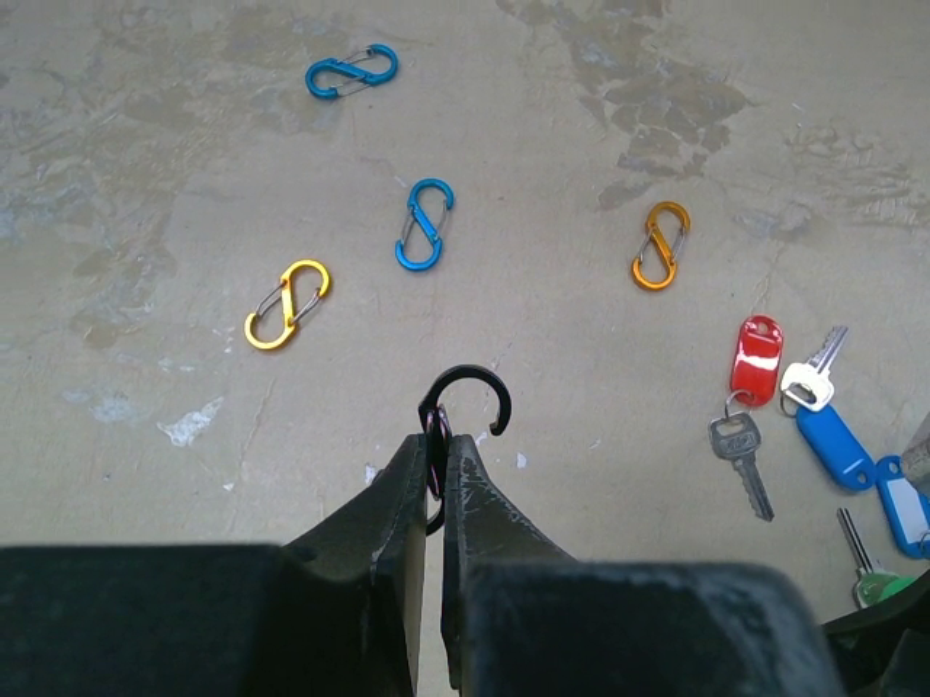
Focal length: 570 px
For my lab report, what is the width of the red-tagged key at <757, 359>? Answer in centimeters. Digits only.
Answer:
2
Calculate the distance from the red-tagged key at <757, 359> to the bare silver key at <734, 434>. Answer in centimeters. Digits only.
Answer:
4
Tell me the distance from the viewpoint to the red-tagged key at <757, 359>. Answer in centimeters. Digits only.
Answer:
28
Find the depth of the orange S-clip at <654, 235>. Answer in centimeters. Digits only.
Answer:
30
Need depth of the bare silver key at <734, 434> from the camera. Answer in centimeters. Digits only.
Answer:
28
